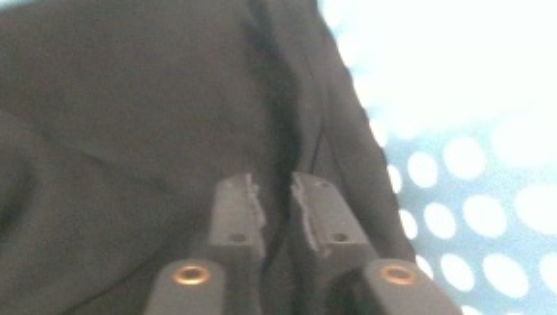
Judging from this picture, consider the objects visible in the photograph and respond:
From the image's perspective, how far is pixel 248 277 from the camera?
0.252 ft

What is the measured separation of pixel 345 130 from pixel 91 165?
7.8 cm

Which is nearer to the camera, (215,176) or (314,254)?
(314,254)

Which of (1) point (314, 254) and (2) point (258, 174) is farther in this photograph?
(2) point (258, 174)

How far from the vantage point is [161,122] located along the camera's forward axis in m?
0.126

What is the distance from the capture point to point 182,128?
0.128 m

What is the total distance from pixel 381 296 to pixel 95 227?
0.260 feet

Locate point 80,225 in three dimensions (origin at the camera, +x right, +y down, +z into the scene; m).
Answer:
(-0.054, 0.018, 0.107)

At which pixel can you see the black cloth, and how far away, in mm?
(62, 145), 113 mm

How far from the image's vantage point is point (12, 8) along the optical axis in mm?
110

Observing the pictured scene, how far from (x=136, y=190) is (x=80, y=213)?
0.017 meters

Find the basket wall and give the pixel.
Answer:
[496, 229]

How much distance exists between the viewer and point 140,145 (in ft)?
0.399

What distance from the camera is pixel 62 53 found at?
11.6cm

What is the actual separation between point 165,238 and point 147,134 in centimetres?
3.2

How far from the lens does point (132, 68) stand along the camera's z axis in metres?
0.127

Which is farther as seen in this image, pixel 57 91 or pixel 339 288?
pixel 57 91

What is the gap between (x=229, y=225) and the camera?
0.276 feet

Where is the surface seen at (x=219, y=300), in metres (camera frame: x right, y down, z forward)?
(-0.009, 0.022, 0.063)
